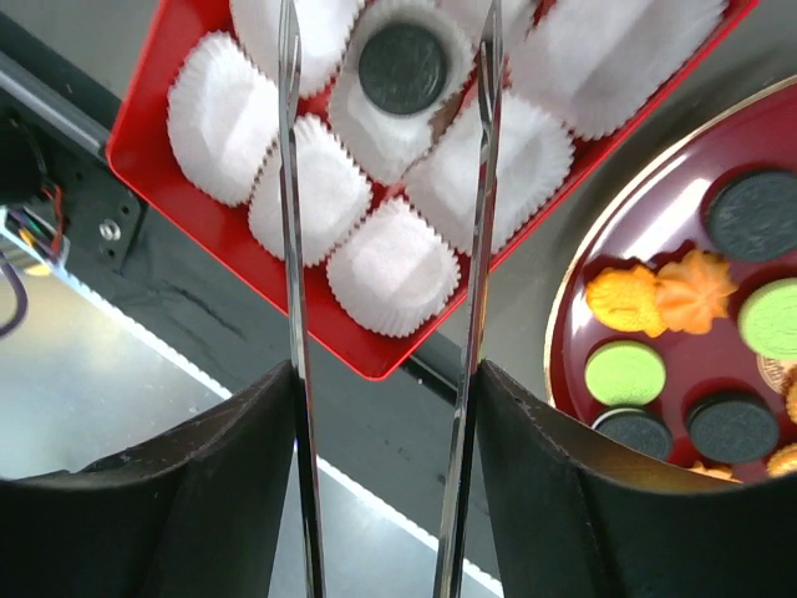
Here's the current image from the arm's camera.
1. To drag the black cookie at <402, 61> across to the round orange cookie at <620, 298>, does it go up or down in the image?
down
2. quick one: does the black cookie at <402, 61> move right or left to get to the green cookie at <627, 373>?
right
3. For the round orange cookie at <620, 298> to end up at the black cookie at <402, 61>, does it shift right or left?
left
4. can you tell me if the black cookie at <402, 61> is down or up from the green cookie at <627, 373> in the picture?
up
5. After the gripper moves 80mm in its pointing direction, are the fingertips short of the point level with the black cookie at <402, 61>?
Yes.
